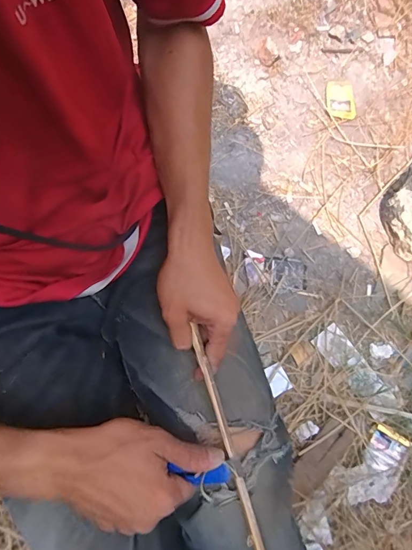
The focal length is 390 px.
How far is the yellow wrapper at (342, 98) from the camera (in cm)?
95.8
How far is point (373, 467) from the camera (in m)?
0.698
